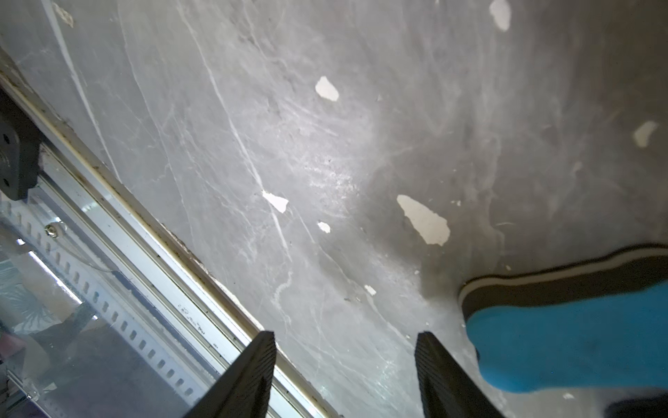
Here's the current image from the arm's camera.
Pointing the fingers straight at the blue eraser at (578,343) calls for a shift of 2.8 inches right and 0.9 inches up.
